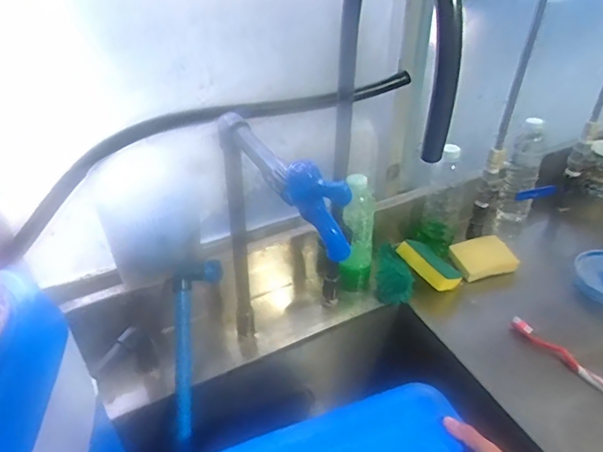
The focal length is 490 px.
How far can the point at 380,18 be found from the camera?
78.7 cm

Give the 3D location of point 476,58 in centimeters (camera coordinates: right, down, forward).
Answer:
(33.3, -31.9, 92.2)

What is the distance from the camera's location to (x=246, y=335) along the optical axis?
73.9 centimetres

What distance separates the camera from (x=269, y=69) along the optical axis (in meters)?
0.754

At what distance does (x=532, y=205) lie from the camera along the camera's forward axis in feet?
3.192

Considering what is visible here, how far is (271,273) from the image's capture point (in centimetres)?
92.1

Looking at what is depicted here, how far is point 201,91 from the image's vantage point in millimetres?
727

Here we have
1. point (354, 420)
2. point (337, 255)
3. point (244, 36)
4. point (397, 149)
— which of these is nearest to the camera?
point (337, 255)

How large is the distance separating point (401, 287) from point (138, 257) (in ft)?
1.330

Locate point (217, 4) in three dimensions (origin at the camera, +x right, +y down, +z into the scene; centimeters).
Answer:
(-11.4, -30.2, 67.2)

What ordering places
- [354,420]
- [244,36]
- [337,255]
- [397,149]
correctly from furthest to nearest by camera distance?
[397,149] > [244,36] > [354,420] > [337,255]

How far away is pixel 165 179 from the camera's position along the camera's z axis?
77.6 cm

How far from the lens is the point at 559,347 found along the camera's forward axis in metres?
0.711

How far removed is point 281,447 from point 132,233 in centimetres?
36.4

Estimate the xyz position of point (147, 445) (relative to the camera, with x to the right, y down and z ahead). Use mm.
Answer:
(-215, 307, 691)

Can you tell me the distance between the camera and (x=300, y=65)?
0.771m

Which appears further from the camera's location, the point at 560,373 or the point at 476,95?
the point at 476,95

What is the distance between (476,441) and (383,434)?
101 millimetres

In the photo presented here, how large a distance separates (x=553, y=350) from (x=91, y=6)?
2.598 ft

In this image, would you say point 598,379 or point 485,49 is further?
point 485,49

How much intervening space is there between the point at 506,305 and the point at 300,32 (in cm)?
54.4

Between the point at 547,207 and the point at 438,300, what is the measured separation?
363 millimetres
